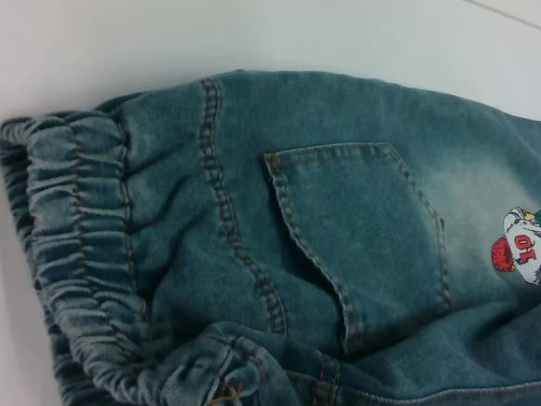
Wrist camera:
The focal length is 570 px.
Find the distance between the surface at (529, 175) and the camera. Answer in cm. About 45.7 cm
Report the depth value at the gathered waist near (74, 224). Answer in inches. About 8.5 in
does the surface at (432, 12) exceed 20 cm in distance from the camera Yep
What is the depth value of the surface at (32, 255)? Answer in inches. About 8.3 in
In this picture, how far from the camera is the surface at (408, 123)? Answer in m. About 0.374 m
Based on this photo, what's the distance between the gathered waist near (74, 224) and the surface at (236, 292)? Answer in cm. About 7.0 cm
